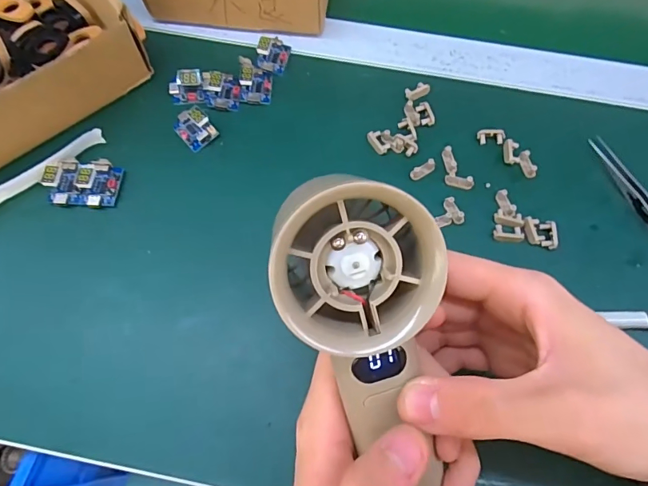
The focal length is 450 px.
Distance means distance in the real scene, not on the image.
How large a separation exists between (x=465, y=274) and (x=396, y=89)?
0.635ft

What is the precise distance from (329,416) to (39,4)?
386 millimetres

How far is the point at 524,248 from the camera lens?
0.927 feet

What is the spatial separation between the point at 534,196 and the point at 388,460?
0.712ft

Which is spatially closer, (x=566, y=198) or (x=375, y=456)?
(x=375, y=456)

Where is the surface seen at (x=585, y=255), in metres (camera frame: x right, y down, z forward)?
(0.170, 0.008, 0.281)

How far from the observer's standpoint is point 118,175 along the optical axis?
1.010 ft

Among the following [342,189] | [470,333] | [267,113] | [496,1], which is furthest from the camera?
[496,1]

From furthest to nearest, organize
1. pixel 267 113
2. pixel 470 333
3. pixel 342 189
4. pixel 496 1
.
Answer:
pixel 496 1
pixel 267 113
pixel 470 333
pixel 342 189

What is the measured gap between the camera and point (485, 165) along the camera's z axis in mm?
308

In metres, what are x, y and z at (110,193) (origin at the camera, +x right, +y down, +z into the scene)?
(-0.141, -0.033, 0.303)

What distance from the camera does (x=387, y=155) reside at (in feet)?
1.028

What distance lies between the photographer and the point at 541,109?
0.326m

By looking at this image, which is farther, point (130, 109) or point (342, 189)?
point (130, 109)

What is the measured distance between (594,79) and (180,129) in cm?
31.6

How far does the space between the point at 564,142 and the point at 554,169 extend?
2.3cm

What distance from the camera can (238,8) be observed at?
341 mm

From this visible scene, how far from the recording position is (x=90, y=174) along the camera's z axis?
29.8 cm

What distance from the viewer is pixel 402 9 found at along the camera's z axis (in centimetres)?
138.1

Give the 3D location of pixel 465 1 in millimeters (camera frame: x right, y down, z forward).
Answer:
(434, -737, 1339)

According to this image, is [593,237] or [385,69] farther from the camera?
[385,69]

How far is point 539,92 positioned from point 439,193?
120mm

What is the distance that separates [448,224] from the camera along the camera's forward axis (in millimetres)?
291
